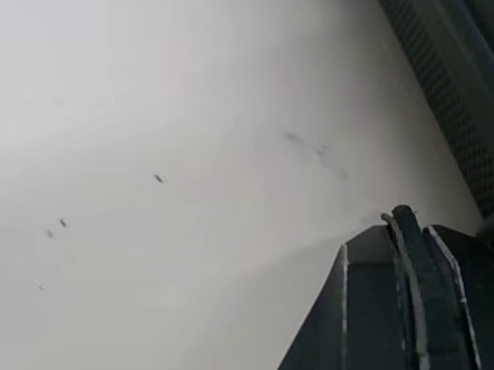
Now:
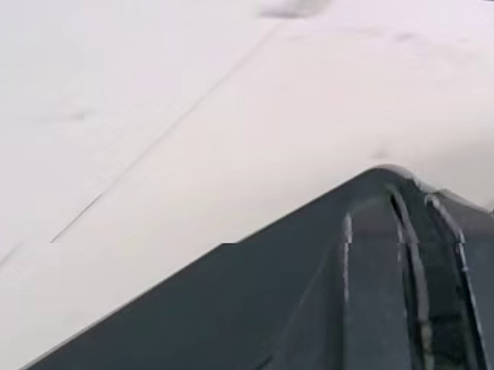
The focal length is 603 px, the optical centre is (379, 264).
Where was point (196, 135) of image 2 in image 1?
out of view
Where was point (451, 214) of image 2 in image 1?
on the gripper
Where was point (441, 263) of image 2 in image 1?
on the gripper
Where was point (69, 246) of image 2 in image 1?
out of view
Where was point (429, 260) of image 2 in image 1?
on the gripper
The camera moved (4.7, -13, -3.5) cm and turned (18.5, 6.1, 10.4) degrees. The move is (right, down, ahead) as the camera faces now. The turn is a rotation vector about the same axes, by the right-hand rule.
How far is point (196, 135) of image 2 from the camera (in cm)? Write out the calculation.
In image 1: out of view, so can't triangulate
Depth by eye: about 44.0 cm
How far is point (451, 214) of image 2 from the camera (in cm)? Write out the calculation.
In image 1: it moves with the camera, so can't triangulate
Depth by eye: about 8.2 cm
